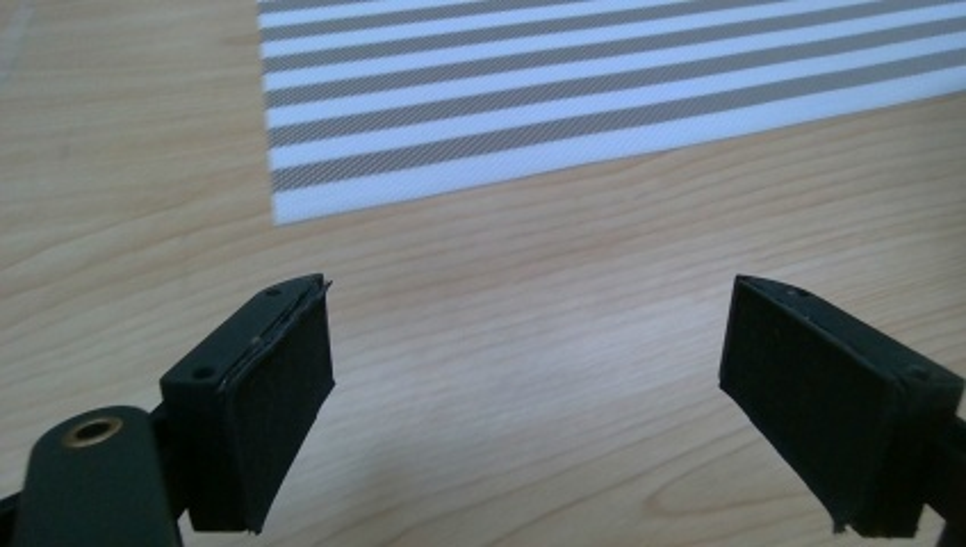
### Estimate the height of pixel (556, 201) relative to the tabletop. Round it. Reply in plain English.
Its height is 0 inches.

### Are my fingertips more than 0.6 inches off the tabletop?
yes

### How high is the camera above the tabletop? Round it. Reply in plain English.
It's 5 inches up.

